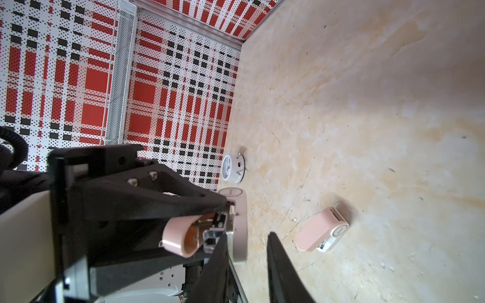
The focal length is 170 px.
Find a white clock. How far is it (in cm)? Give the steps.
Position in the image: (233, 168)
Opposite edges: (232, 182), (233, 155)
Apparent span = √((233 - 232)² + (182 - 155)²) = 27 px
True span ≈ 7.9 cm
Distance = focal length · true span / apparent span = 170 · 7.9 / 27 = 49.7 cm
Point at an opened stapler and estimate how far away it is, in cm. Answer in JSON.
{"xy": [180, 236], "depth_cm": 9.9}
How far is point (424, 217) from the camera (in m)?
0.157
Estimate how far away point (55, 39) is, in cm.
54.3
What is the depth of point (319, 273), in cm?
24.7
